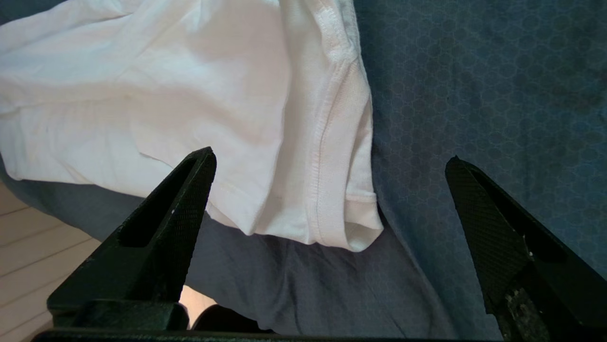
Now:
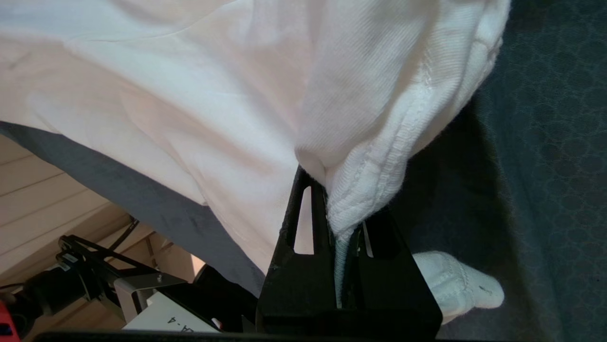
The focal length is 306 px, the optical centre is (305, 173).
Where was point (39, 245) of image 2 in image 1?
[34, 326]
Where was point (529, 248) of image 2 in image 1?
[397, 208]
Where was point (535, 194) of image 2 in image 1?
[393, 173]
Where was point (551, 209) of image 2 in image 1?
[404, 181]
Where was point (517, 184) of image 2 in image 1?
[380, 168]
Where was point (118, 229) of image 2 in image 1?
hidden
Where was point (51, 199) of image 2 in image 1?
[53, 276]
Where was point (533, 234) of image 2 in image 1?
[397, 199]
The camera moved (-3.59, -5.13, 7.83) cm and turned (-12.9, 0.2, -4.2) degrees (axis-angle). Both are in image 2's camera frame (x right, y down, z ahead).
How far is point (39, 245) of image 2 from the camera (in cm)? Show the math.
In image 1: (34, 326)
Lens distortion: small
With the camera's turn undone = (34, 326) rotated by (12.9, -0.2, 4.2) degrees = (45, 230)
Parallax in y = 230 − 245 = -15 px
Pixels from centre = 230 − 173 = 57 px
Depth = (focal length × move down − pixels from centre × move ahead) ÷ parallax = (306 × (-5.13) − 57 × 7.83) ÷ (-15) = (-1569.78 − 446.31) ÷ (-15) = -2016.09 ÷ (-15) = 134.4 cm
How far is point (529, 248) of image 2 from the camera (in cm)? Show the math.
In image 1: (397, 208)
Lens distortion: small
With the camera's turn undone = (397, 208) rotated by (12.9, -0.2, 4.2) degrees = (395, 145)
Parallax in x = 395 − 529 = -134 px
Pixels from centre = 395 − 305 = 90 px
Depth = (focal length × move right − pixels from centre × move ahead) ÷ parallax = (306 × (-3.59) − 90 × 7.83) ÷ (-134) = (-1098.54 − 704.7) ÷ (-134) = -1803.24 ÷ (-134) = 13.5 cm
